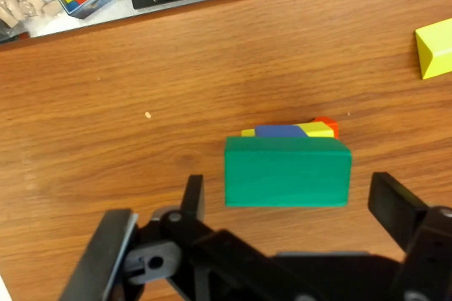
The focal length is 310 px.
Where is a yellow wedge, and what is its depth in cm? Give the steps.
Position in the image: (447, 46)
Edge pixels: (437, 22), (451, 71)
Size in the image = √((451 - 437)² + (71 - 22)²) = 51 px
True size ≈ 3.9 cm
Depth = focal length × true size / size in the image = 310 × 3.9 / 51 = 23.7 cm
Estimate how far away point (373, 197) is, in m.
0.159
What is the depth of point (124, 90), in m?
0.254
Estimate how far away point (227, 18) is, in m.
0.235
